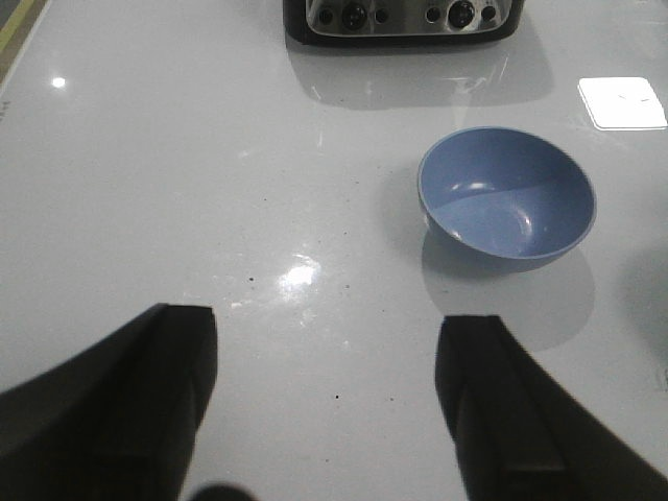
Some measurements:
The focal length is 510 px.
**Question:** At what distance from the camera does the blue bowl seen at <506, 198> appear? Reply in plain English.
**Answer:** Relative to the camera, the blue bowl seen at <506, 198> sits at a depth of 0.456 m.

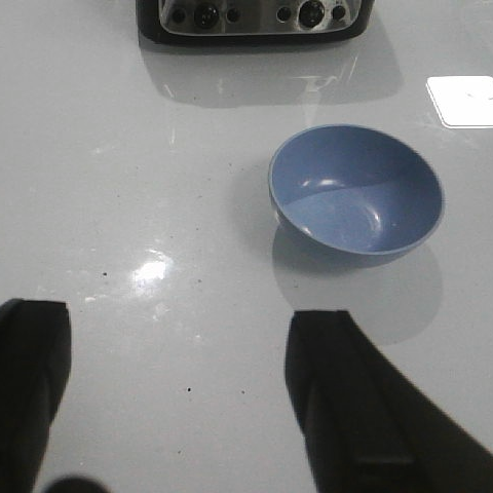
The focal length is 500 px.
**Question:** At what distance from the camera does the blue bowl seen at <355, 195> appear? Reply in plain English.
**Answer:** Relative to the camera, the blue bowl seen at <355, 195> sits at a depth of 0.456 m.

